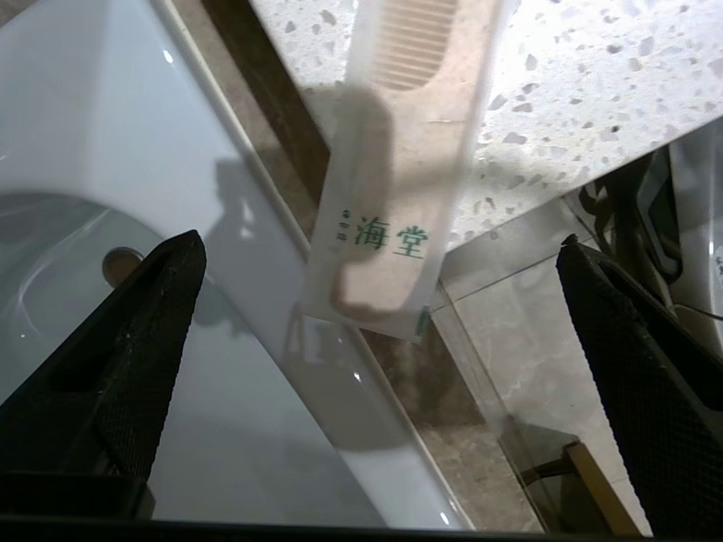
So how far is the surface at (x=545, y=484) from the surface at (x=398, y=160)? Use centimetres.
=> 125.5 centimetres
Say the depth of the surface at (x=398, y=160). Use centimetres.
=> 13.4 centimetres
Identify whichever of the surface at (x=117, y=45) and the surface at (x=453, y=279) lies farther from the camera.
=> The surface at (x=453, y=279)
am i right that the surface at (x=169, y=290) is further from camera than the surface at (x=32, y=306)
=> Nope
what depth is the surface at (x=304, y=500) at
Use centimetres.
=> 98.5 centimetres
